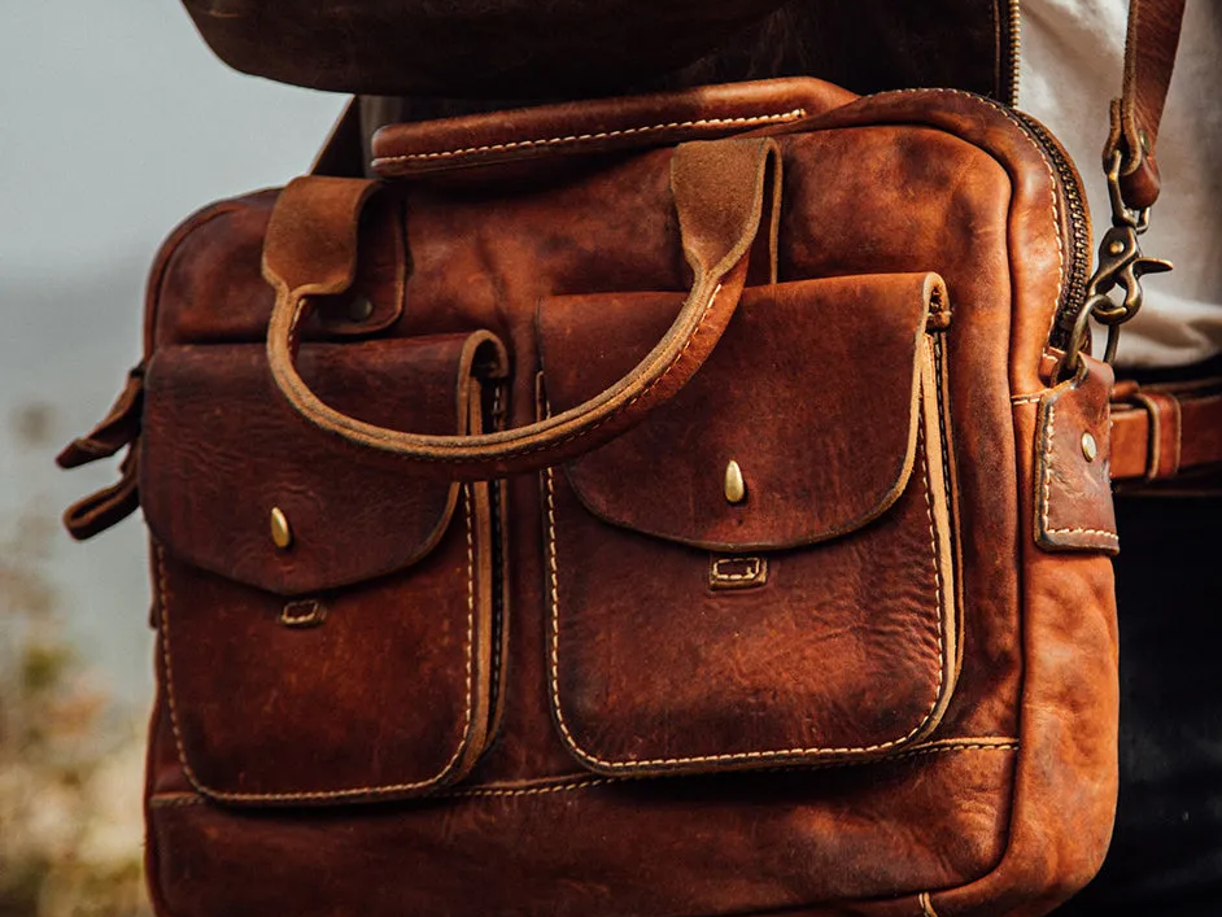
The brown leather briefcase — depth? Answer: The brown leather briefcase sits about 1.045m away.
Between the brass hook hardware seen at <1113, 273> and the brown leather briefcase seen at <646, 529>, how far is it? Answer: About 0.210m apart.
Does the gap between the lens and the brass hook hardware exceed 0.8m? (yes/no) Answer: Yes.
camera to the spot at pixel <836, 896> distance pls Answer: Around 1.010m.
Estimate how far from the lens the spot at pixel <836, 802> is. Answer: 1.016m.
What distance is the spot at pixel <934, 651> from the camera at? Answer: Approximately 0.992m.
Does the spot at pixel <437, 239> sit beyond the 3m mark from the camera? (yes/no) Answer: No.
